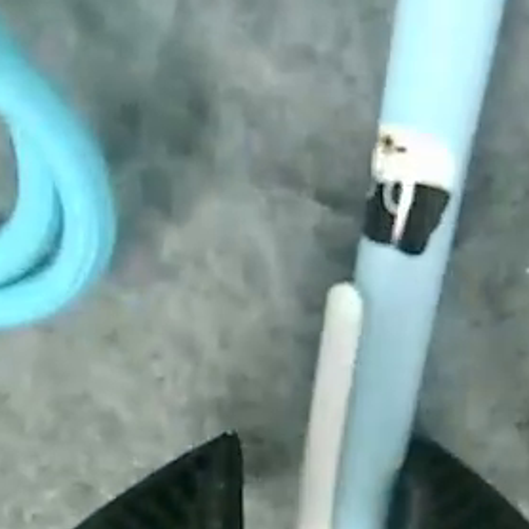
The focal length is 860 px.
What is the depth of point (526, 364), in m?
0.120
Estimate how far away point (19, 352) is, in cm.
12.0
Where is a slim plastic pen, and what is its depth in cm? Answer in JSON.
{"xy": [451, 29], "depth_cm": 9.6}
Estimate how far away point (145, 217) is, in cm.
11.2
